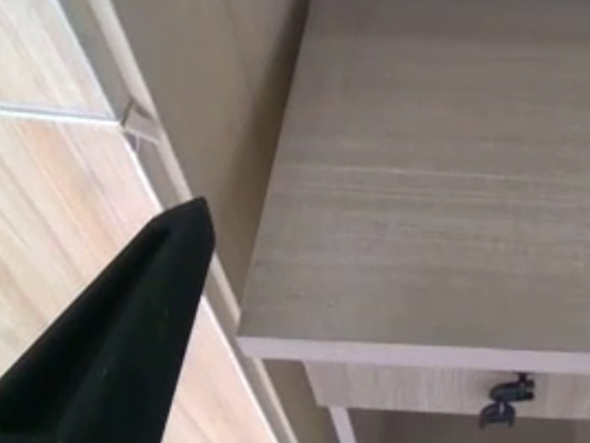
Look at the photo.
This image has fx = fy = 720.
### Let me know the depth of the point at (1,161). Round it.
44 cm

### Seen from the camera, which is farther off, the point at (408,400) or the point at (300,305)?
The point at (408,400)

### What's the camera's distance to the point at (135,199)? Round it.
44 cm

### Using depth, how far is the point at (428,142) from the point at (135,199)? Round it.
19 cm

### please estimate depth for the point at (492,433)
Round it.
92 cm

### depth of the point at (280,272)
Round it.
44 cm

### How much distance separates the camera from the point at (428,142)? Round it.
49 cm

